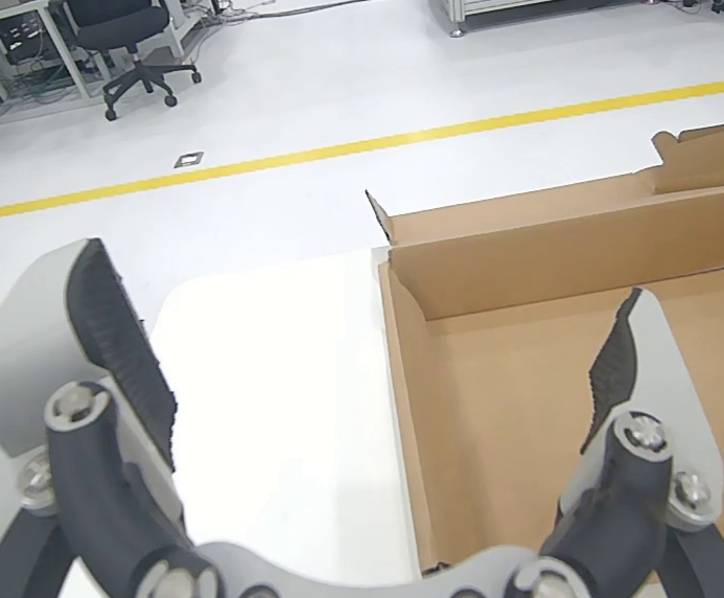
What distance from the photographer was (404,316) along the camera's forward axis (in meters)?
0.342

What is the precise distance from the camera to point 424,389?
0.310 m

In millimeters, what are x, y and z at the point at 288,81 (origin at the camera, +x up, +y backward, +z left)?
(1239, -2757, 417)

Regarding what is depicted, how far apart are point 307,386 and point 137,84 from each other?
11.463 ft

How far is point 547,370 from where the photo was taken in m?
0.353

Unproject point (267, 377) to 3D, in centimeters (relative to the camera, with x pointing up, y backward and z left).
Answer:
(-6.2, -39.9, 7.4)

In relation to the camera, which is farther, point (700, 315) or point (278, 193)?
point (278, 193)

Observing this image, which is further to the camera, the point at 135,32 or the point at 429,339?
the point at 135,32

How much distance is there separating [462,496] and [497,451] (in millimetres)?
47

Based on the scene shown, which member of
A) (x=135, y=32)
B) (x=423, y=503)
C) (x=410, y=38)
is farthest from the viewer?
(x=410, y=38)

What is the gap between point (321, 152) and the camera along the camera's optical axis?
2128 millimetres

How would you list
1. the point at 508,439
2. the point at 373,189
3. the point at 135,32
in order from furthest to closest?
the point at 135,32 → the point at 373,189 → the point at 508,439

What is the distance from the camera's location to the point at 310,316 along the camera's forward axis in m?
0.443

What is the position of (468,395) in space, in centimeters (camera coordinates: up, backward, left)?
(-6.6, -35.0, -7.4)

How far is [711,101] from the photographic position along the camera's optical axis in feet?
6.223

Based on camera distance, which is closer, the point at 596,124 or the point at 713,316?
the point at 713,316

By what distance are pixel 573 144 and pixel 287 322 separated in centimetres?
175.8

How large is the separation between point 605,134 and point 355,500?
195.5 cm

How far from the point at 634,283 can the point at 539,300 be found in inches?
3.01

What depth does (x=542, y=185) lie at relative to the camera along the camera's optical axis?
5.637 ft

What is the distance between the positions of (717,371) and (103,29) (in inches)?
125.66

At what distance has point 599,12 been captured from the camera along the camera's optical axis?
106.69 inches

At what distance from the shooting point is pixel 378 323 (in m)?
0.428
